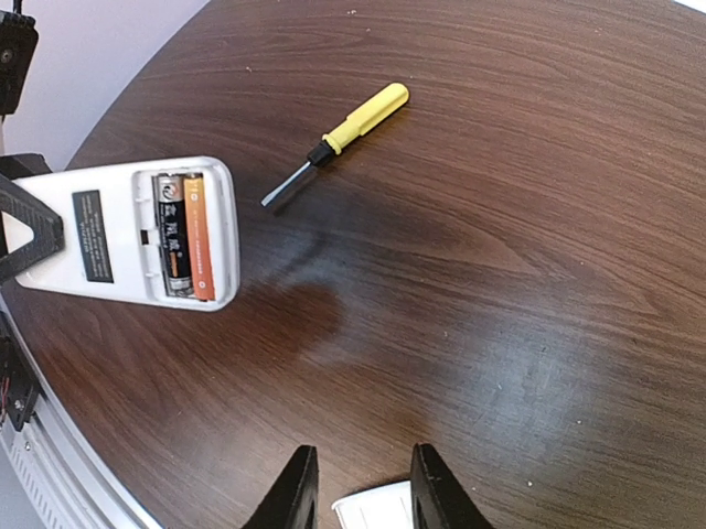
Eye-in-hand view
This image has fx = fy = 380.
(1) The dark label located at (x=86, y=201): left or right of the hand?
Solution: left
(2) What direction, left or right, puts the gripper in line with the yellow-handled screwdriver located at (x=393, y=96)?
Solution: right
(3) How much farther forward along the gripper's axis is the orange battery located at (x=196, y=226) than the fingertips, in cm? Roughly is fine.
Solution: approximately 5 centimeters
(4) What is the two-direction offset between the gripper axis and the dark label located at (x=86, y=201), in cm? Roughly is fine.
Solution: 11 centimeters left, then 6 centimeters up
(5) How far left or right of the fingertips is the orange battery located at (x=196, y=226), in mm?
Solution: 56 millimeters left
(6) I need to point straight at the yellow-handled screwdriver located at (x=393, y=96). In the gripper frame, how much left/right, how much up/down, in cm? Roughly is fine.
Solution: 3 centimeters right, then 10 centimeters up
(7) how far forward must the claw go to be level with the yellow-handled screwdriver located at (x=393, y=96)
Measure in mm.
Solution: approximately 242 millimeters
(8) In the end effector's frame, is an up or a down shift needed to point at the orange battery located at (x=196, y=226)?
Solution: up
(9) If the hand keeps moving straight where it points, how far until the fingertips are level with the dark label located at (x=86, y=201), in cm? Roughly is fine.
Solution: approximately 5 centimeters
